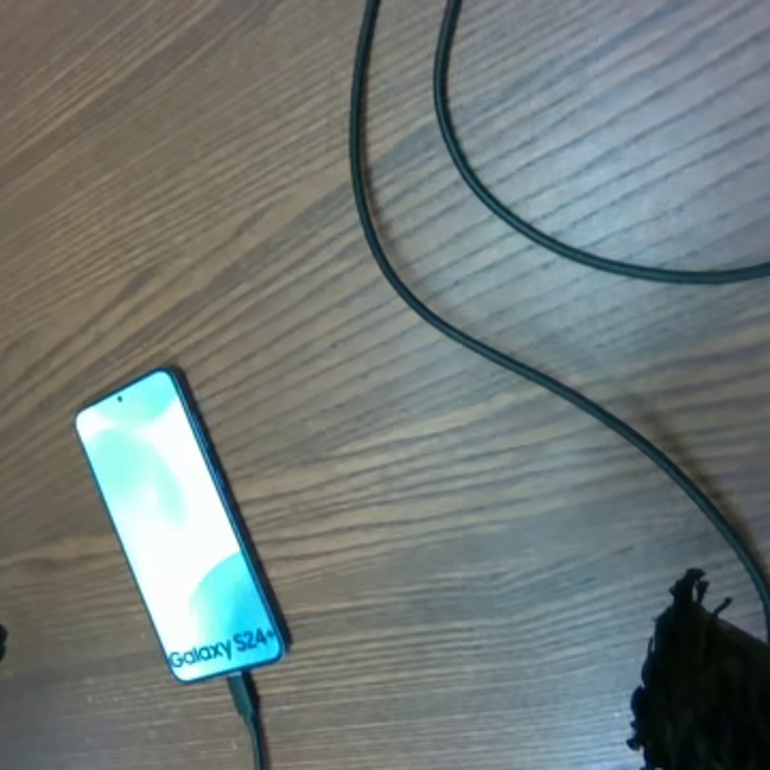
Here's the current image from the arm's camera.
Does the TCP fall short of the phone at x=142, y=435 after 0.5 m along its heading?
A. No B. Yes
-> A
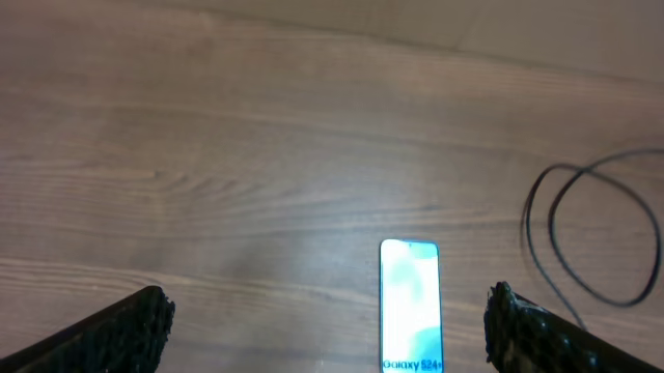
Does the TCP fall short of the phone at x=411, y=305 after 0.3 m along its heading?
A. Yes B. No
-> B
